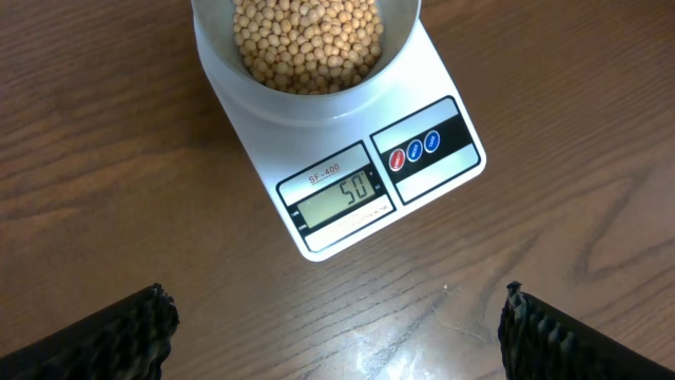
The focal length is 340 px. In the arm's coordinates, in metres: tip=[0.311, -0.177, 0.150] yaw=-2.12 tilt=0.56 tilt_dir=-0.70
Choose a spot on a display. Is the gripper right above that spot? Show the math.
Display: pixel (344, 192)
Where the gripper would land: (318, 258)
Offset right in the image ≈ 0.017 m
Offset up in the image ≈ 0.045 m
Image right, in the arm's axes = (cos(yaw), sin(yaw)) = (cos(-2.12), sin(-2.12)) = (-0.522, -0.853)
Image up, in the arm's axes = (-sin(yaw), cos(yaw)) = (0.853, -0.522)
Move = offset right * image right + offset up * image up = 0.017 * (-0.522, -0.853) + 0.045 * (0.853, -0.522) = (0.030, -0.038) m
Target = tip + move = (0.311, -0.177) + (0.030, -0.038) = (0.341, -0.215) m
Length of the move = sqrt(0.030^2 + (-0.038)^2) = 0.048 m
Lined up (within 0.02 m)? 0.048 >= 0.02, so no
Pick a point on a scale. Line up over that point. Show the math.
Scale: pixel (435, 74)
Where the gripper would land: (318, 258)
Offset right in the image ≈ 0.080 m
Offset up in the image ≈ 0.130 m
Image right, in the arm's axes = (cos(yaw), sin(yaw)) = (cos(-2.12), sin(-2.12)) = (-0.522, -0.853)
Image up, in the arm's axes = (-sin(yaw), cos(yaw)) = (0.853, -0.522)
Move = offset right * image right + offset up * image up = 0.080 * (-0.522, -0.853) + 0.130 * (0.853, -0.522) = (0.069, -0.136) m
Target = tip + move = (0.311, -0.177) + (0.069, -0.136) = (0.380, -0.313) m
Length of the move = sqrt(0.069^2 + (-0.136)^2) = 0.153 m
Lined up already (within 0.02 m)? 0.153 >= 0.02, so no
